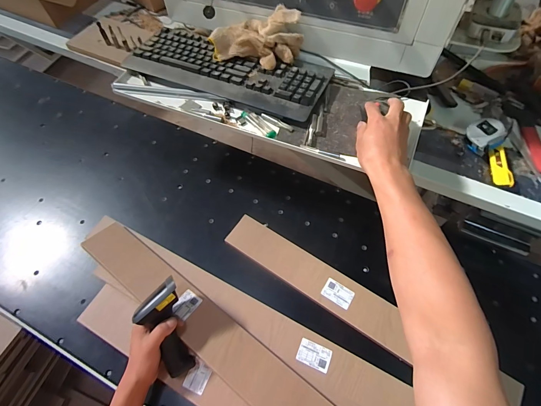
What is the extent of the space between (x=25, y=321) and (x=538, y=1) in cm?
279.3

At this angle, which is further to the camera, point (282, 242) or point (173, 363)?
point (282, 242)

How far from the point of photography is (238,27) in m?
0.646

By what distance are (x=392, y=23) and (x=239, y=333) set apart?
0.643 meters

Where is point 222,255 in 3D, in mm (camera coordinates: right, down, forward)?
(-110, 122, 678)

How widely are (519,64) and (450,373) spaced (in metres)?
0.839

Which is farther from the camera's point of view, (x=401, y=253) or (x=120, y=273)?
(x=120, y=273)

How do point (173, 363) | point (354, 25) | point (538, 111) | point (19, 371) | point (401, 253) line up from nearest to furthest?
1. point (401, 253)
2. point (173, 363)
3. point (354, 25)
4. point (538, 111)
5. point (19, 371)

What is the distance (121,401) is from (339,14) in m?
0.780

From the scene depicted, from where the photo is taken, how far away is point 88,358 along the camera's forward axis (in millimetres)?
581

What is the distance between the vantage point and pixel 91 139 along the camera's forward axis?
0.881 metres

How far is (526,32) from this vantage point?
0.736 m

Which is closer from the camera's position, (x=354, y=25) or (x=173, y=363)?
(x=173, y=363)

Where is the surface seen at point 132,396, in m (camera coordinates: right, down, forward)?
(-0.224, 0.312, 0.477)

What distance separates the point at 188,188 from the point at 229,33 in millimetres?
379

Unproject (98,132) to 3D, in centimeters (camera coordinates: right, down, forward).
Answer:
(-52.3, -21.4, 89.5)

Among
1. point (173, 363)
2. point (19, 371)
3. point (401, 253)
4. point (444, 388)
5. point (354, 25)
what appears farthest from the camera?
point (19, 371)

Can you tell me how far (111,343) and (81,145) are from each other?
0.590m

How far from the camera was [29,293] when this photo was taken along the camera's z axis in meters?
0.657

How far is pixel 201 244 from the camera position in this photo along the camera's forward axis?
27.09 inches

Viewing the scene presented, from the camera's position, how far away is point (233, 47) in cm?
62.1

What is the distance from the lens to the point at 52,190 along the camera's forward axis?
81.0 cm

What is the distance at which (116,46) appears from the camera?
2.622ft
